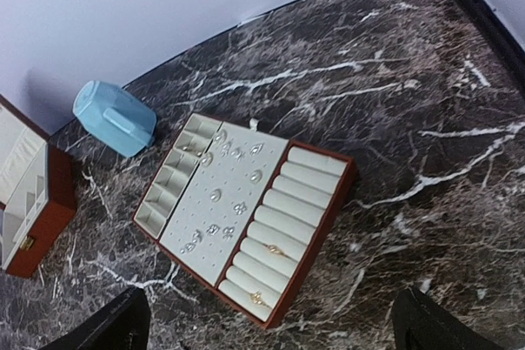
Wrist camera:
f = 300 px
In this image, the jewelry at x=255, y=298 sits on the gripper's left.
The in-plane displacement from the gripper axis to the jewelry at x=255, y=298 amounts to 1.2 centimeters left and 11.2 centimeters down.
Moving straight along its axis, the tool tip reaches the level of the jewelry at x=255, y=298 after 9.0 centimeters.
